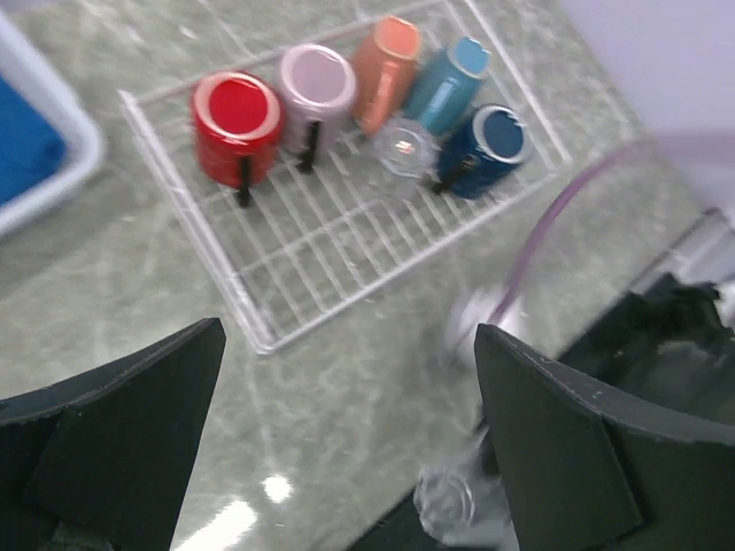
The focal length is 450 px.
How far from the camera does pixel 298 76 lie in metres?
0.44

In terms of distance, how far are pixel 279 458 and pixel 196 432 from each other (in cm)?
38.8

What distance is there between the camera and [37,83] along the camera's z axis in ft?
1.31

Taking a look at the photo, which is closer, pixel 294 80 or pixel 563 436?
pixel 563 436

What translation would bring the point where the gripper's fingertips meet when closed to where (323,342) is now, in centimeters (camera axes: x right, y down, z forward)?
(-4.4, 5.7, 37.5)

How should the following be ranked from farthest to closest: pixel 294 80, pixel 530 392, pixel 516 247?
pixel 516 247 > pixel 294 80 > pixel 530 392

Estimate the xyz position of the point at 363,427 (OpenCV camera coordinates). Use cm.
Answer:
(-0.3, 17.2, 51.6)

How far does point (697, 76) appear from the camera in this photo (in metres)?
0.70

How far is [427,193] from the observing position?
0.61 metres

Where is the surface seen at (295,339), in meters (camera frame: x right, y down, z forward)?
(-0.080, 0.070, 0.516)

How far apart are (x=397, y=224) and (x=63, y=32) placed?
17.75 inches

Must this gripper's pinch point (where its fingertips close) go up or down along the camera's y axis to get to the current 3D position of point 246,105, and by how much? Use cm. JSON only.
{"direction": "up", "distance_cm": 18.0}

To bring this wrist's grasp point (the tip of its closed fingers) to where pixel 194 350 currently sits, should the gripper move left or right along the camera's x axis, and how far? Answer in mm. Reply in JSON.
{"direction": "left", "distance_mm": 42}

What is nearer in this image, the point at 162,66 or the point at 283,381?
the point at 283,381

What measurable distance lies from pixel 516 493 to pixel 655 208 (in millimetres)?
784

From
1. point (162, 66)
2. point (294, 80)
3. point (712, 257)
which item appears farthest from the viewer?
point (712, 257)

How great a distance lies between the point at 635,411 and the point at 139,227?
0.52 metres

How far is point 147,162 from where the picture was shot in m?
0.51

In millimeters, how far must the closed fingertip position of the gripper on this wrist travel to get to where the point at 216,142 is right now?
325

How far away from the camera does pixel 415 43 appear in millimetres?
468

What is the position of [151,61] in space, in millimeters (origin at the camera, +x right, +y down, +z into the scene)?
(-259, -262, 536)

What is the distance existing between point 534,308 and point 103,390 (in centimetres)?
60.6

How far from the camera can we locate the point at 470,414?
55.9 cm

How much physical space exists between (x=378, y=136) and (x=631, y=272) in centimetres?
48.0

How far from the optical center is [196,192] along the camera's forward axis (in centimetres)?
51.8

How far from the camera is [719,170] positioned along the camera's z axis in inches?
29.25

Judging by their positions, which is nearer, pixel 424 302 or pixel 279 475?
pixel 279 475
